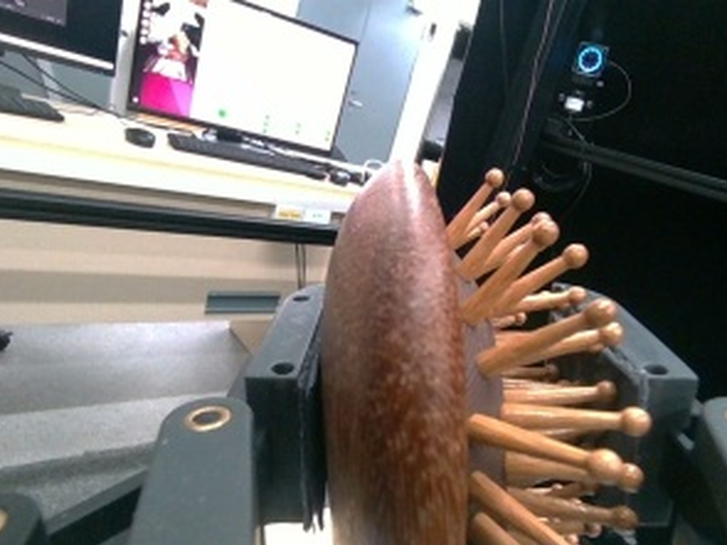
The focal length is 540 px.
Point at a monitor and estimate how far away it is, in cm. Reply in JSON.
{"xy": [242, 72], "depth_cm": 151.6}
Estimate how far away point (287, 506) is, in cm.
8.6
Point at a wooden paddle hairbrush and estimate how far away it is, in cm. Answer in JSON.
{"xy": [402, 353], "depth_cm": 7.2}
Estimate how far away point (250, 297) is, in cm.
149.0
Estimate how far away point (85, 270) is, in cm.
121.2
